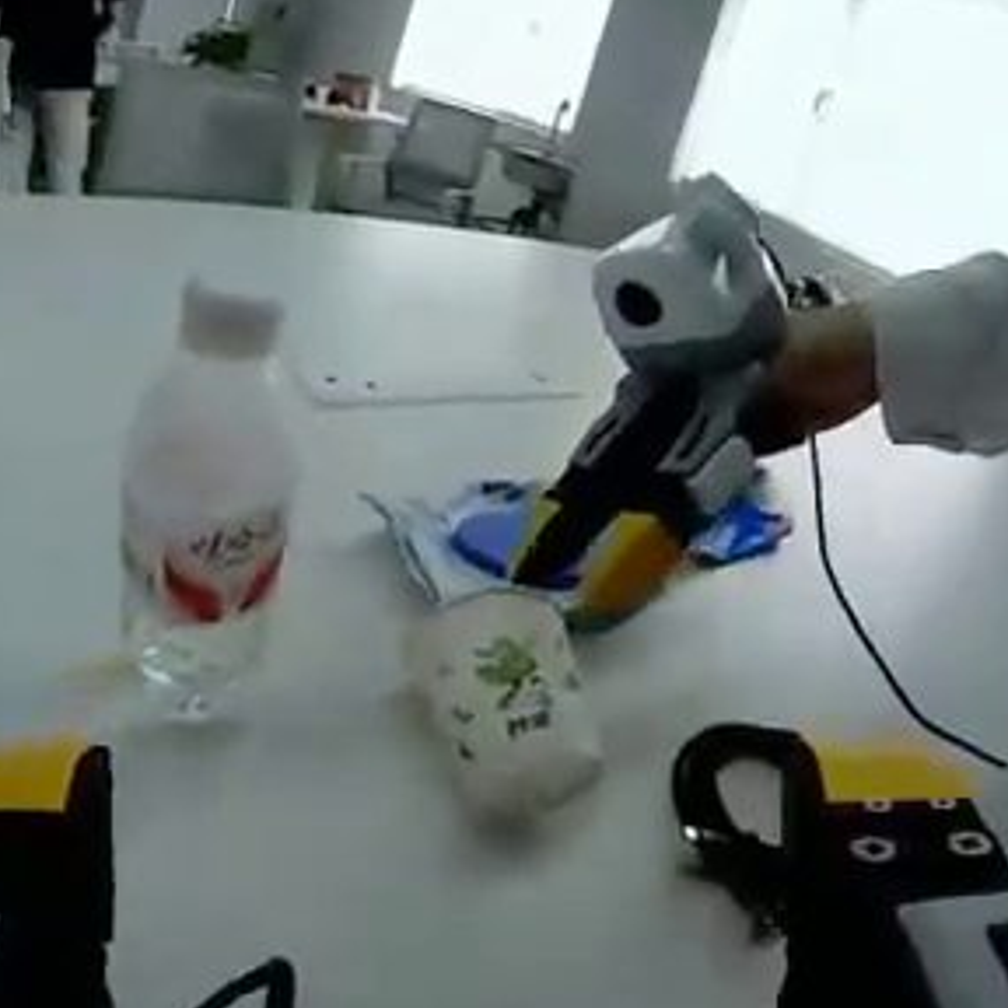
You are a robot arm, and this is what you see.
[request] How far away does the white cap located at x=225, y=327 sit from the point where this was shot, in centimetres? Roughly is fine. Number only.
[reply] 21
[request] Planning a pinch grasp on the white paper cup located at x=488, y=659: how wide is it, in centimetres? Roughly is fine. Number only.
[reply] 6
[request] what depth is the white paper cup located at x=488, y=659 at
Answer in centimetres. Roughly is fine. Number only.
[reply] 28
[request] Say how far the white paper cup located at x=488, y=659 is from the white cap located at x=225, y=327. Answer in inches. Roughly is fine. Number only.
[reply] 6
